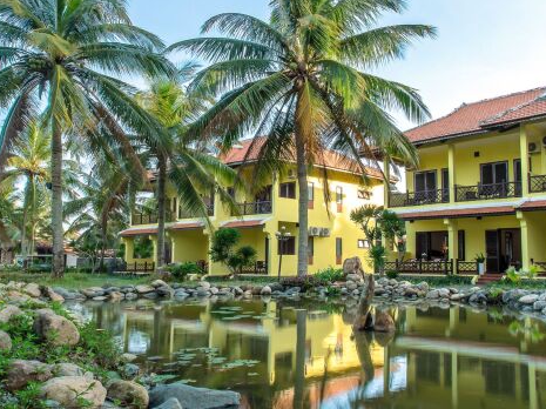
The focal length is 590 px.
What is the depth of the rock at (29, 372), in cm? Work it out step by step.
Endpoints: (6, 374), (53, 375)
Real span: about 38.9 cm
Apparent span = sqrt((53 - 6)^2 + (375 - 374)^2) = 47 px
Depth = focal length * real span / apparent span = 590 * 38.9 / 47 = 488.3 cm
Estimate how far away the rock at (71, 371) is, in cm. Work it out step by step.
Endpoints: (52, 371), (93, 373)
Real span: about 37.3 cm
Apparent span = sqrt((93 - 52)^2 + (373 - 371)^2) = 41 px
Depth = focal length * real span / apparent span = 590 * 37.3 / 41 = 536.8 cm
